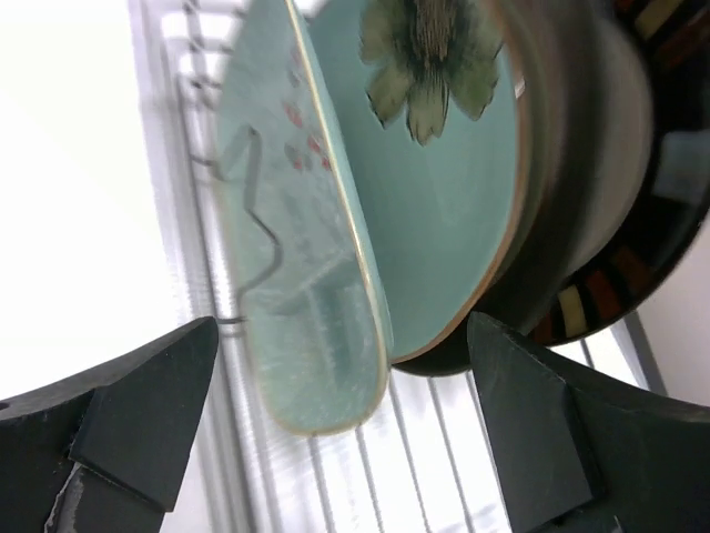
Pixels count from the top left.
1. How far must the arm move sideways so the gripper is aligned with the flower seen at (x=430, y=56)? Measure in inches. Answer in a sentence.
In the left-right direction, the flower seen at (x=430, y=56) is displaced from the claw by 1.6 inches to the right.
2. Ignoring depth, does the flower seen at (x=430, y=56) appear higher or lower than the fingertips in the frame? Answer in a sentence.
In the frame, the flower seen at (x=430, y=56) appears higher than the fingertips.
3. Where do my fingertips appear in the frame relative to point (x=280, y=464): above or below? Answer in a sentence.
The fingertips appear above point (x=280, y=464) in the frame.
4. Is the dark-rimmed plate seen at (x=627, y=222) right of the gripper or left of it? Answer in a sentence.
In this image, the dark-rimmed plate seen at (x=627, y=222) sits on the gripper's right.
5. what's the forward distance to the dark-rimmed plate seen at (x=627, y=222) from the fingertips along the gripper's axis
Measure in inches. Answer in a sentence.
The along-axis distance from the fingertips to the dark-rimmed plate seen at (x=627, y=222) works out to 2.3 inches.
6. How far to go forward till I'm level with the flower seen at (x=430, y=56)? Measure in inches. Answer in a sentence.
Measured along the approach axis, the fingertips are short of the flower seen at (x=430, y=56) by 5.1 inches.
